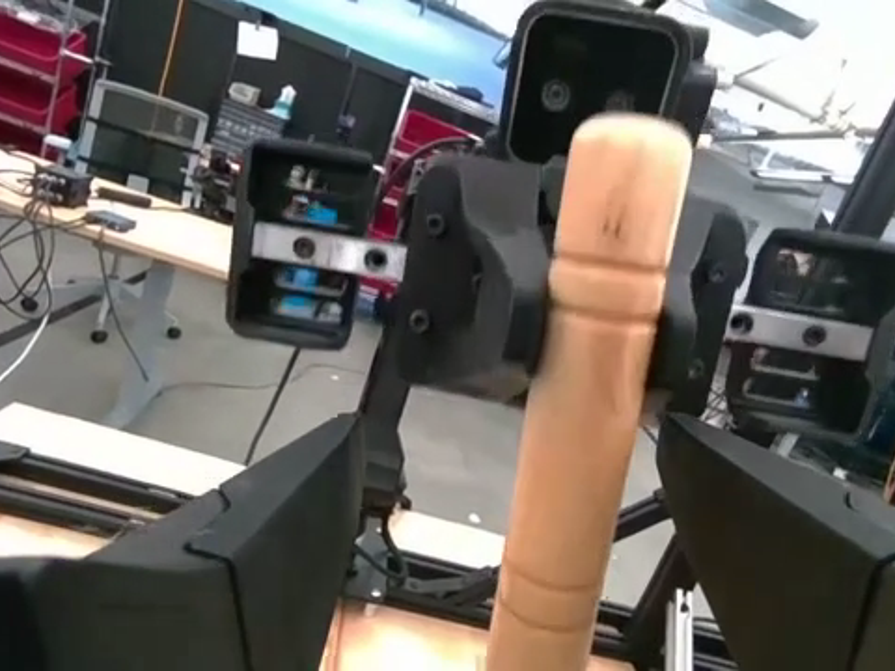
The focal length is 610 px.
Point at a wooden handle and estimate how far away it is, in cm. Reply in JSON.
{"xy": [633, 151], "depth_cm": 8.1}
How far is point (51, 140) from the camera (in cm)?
283.6
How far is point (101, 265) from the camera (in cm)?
297.7
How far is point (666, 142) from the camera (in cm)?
8.1
